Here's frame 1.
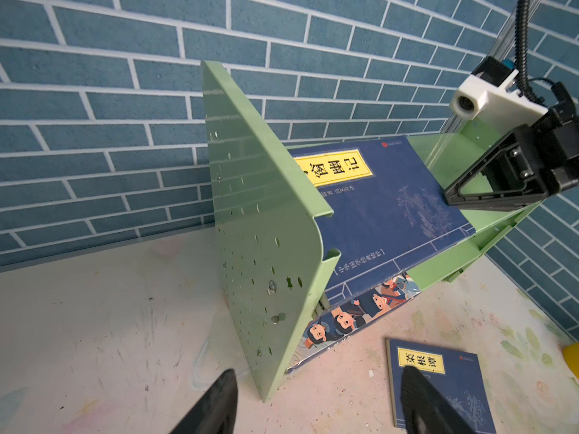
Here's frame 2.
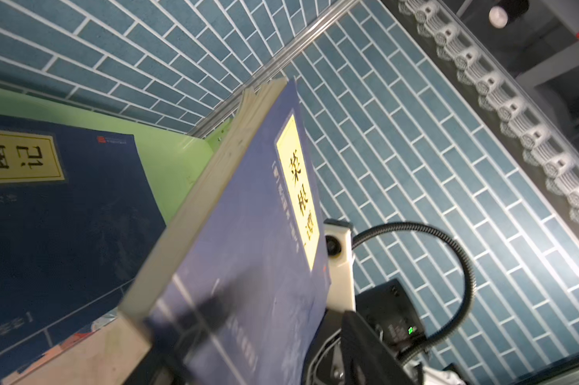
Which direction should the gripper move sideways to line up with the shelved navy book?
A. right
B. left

B

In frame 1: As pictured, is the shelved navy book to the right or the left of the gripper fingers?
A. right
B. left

A

